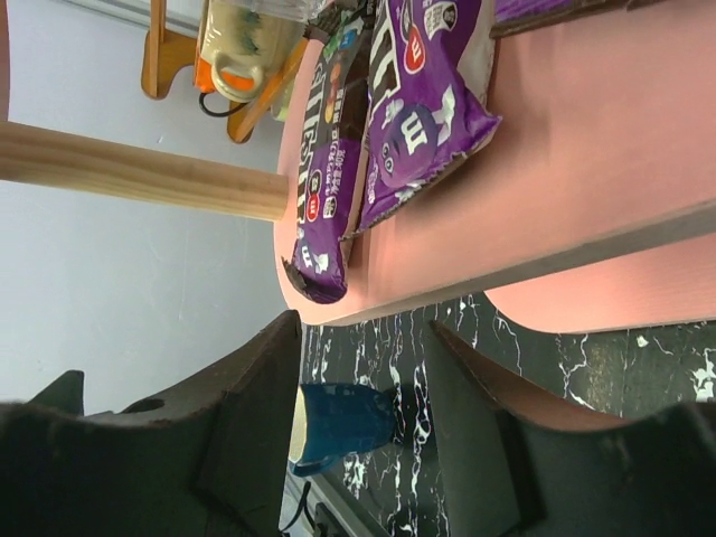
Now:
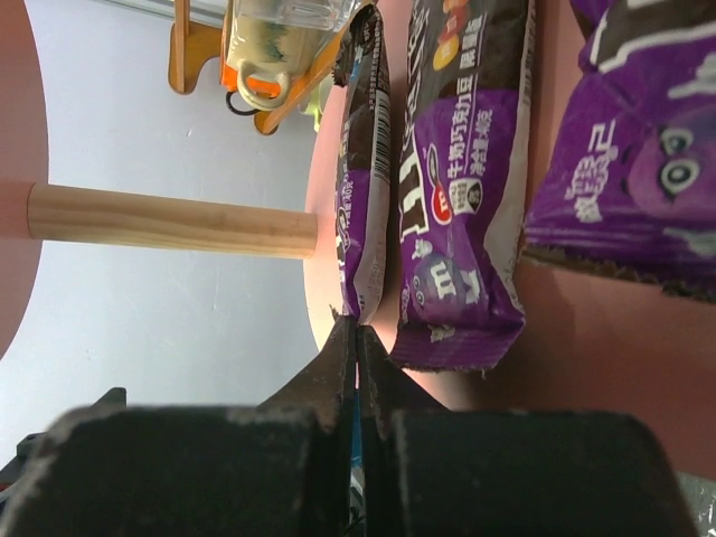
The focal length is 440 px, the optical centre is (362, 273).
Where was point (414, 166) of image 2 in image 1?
[387, 31]
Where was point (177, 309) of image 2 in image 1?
[140, 318]
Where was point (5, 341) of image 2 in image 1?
out of view
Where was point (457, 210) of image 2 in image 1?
[432, 32]
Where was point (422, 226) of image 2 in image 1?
[393, 88]
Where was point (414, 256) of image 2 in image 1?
[384, 125]
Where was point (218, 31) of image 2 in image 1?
[193, 39]
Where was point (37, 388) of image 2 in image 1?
out of view
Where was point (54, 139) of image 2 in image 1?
hidden
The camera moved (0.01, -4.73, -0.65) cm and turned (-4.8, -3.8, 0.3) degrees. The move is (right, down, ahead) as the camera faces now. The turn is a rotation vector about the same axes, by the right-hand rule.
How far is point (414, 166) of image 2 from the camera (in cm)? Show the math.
Same point in image 1: (387, 31)
Lens distortion: small
Corrected for the turn = (387, 31) rotated by (4.8, 3.8, -0.3) degrees = (417, -21)
Disparity in y = -21 - 166 = -187 px
Pixels from centre = -21 - 273 = -294 px
Depth = (focal length * move down - pixels from centre * move ahead) / disparity = (440 * (-4.73) - (-294) * (-0.65)) / (-187) = (-2081.2 - 191.1) / (-187) = -2272.3 / (-187) = 12.2 cm
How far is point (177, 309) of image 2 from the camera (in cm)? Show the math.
Same point in image 1: (140, 318)
Lens distortion: small
Corrected for the turn = (140, 318) rotated by (4.8, 3.8, -0.3) degrees = (177, 281)
Disparity in y = 281 - 309 = -28 px
Pixels from centre = 281 - 273 = 8 px
Depth = (focal length * move down - pixels from centre * move ahead) / disparity = (440 * (-4.73) - 8 * (-0.65)) / (-28) = (-2081.2 - (-5.2)) / (-28) = -2076 / (-28) = 74.1 cm
